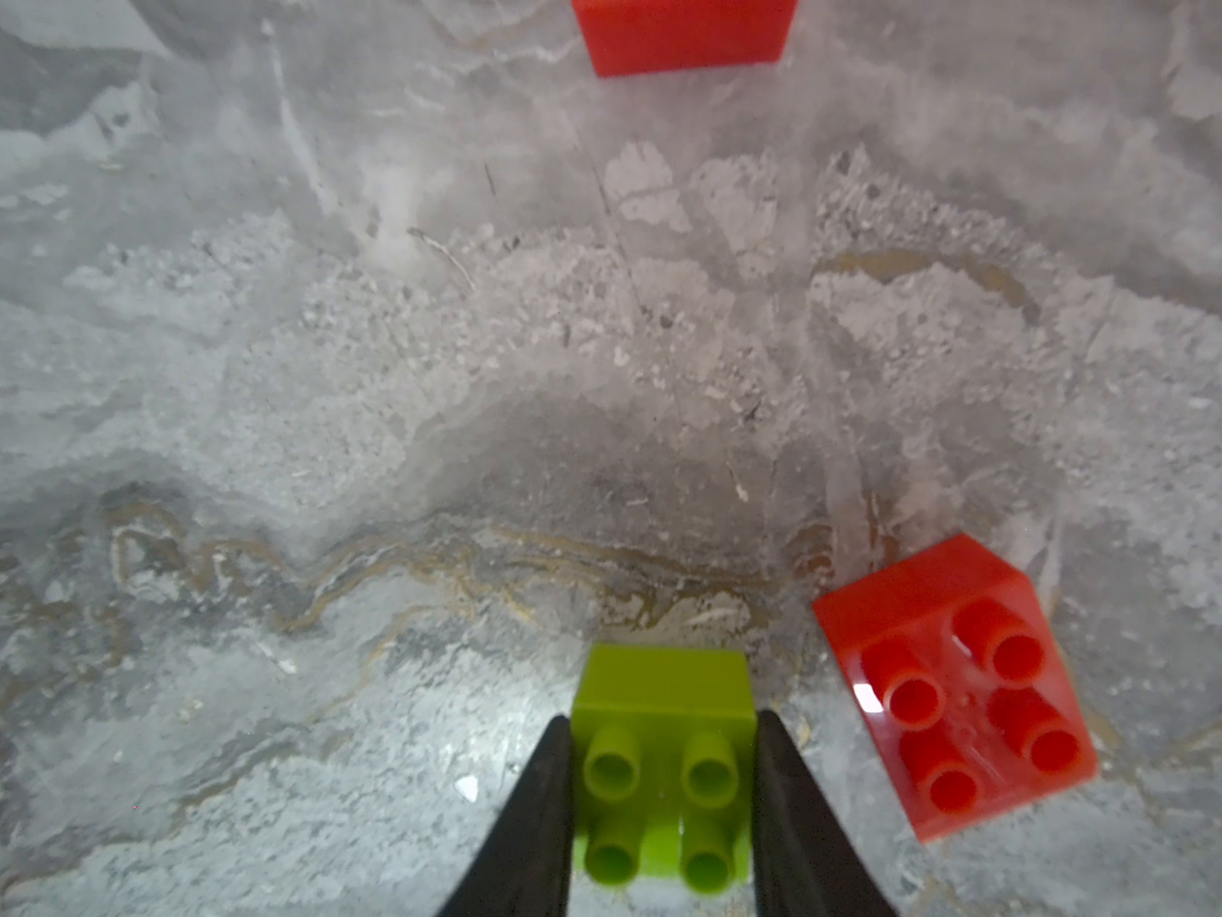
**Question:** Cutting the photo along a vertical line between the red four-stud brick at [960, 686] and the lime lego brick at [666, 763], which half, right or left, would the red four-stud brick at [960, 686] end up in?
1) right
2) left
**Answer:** 1

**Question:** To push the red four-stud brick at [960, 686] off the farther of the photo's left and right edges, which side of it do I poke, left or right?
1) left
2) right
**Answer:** 2

